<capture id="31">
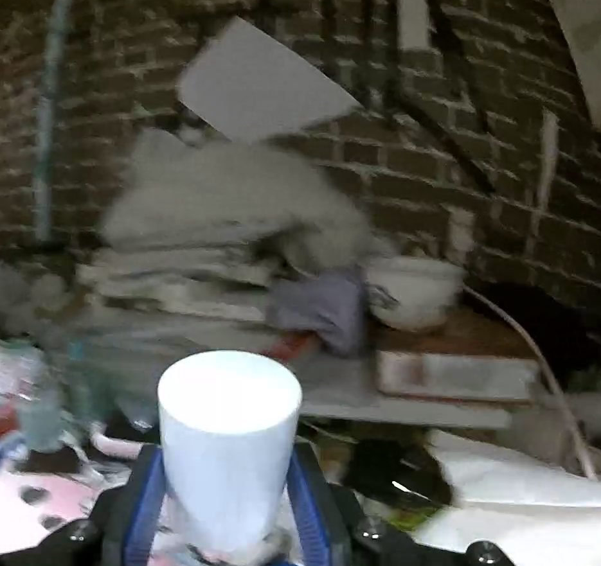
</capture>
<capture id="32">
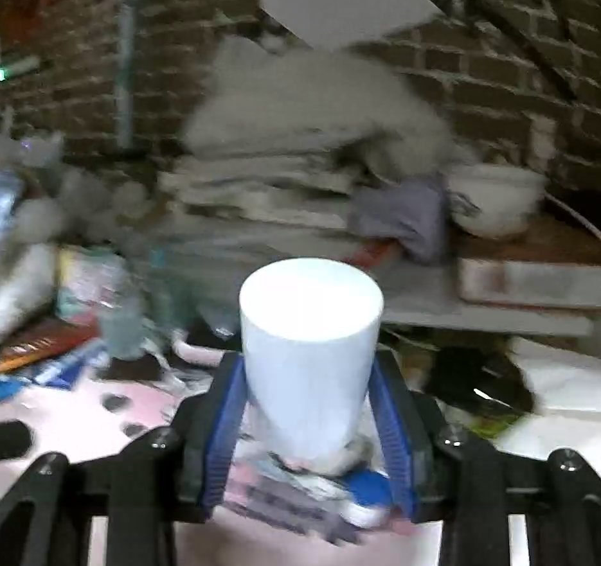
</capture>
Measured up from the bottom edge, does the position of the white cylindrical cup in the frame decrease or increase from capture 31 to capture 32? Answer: increase
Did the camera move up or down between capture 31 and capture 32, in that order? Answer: down
